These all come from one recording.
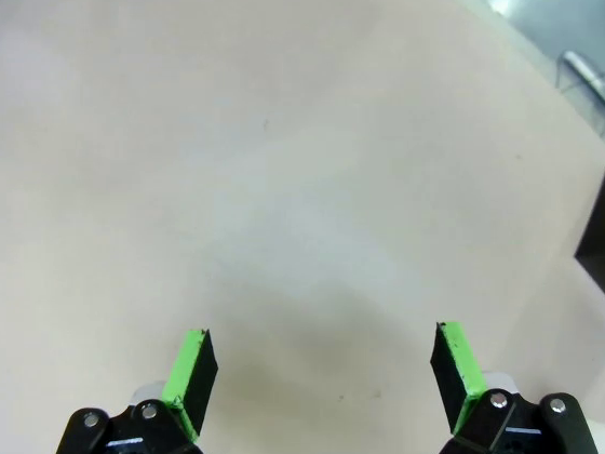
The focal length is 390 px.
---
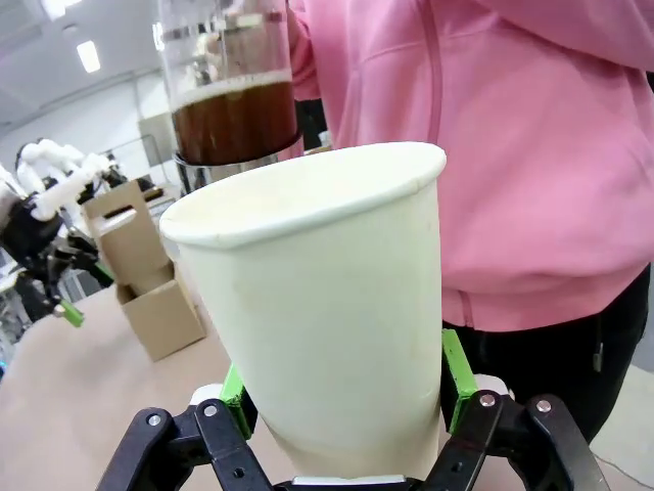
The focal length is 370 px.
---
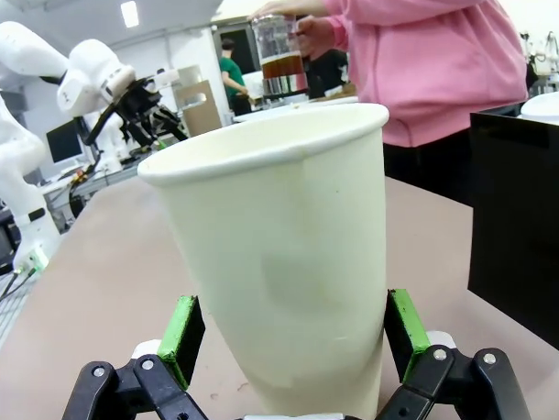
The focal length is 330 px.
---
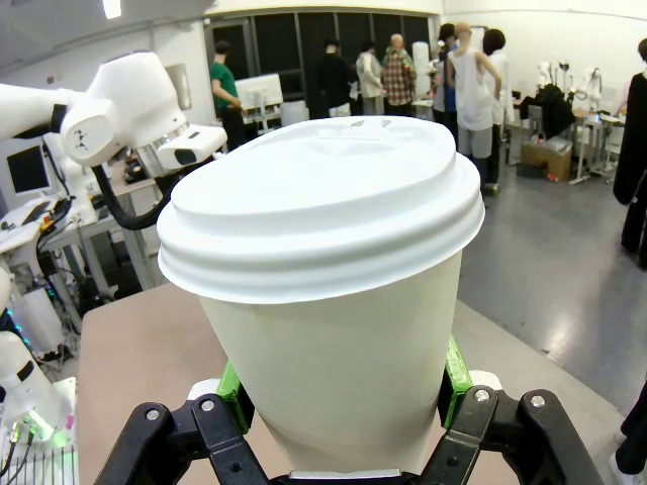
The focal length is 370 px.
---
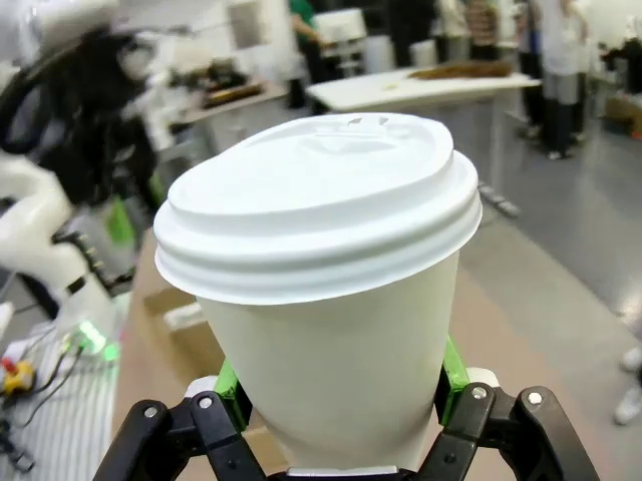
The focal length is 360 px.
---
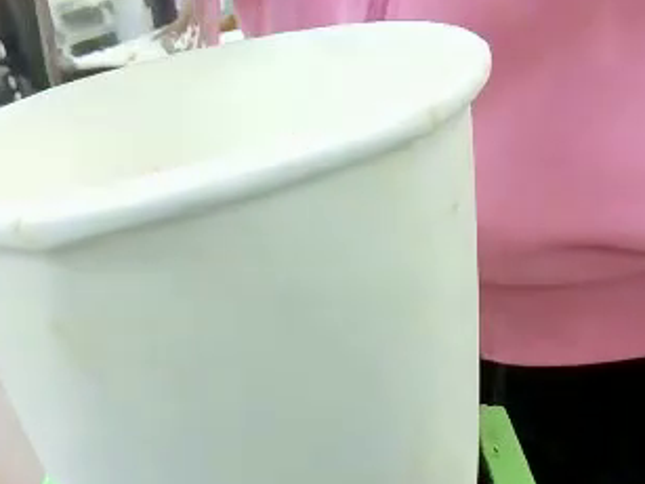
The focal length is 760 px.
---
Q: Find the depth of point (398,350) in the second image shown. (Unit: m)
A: 0.085m
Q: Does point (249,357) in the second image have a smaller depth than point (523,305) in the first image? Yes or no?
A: yes
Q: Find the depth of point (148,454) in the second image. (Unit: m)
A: 0.078m
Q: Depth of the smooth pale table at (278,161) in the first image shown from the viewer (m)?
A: 0.258m
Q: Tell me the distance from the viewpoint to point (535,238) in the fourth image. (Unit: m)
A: 2.646m
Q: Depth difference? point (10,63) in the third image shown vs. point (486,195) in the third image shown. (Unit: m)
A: 0.383m
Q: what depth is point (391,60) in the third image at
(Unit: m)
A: 0.493m
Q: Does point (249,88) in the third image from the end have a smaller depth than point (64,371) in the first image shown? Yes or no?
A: no
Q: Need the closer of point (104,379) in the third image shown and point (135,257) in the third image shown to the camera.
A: point (104,379) in the third image shown
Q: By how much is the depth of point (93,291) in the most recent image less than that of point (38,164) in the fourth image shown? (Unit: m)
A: 2.095m
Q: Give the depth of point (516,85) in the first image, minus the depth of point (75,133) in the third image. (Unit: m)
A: -2.384m
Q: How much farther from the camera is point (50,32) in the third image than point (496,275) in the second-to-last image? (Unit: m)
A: 1.377m
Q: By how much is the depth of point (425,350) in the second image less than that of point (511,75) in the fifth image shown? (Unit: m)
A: 1.643m
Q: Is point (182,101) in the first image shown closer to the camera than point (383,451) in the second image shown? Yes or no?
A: no
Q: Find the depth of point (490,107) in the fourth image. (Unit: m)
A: 2.631m
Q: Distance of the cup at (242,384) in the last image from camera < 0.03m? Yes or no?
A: no
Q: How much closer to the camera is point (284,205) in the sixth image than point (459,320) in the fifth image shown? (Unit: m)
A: 0.422m
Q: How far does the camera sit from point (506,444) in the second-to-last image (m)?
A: 0.086m
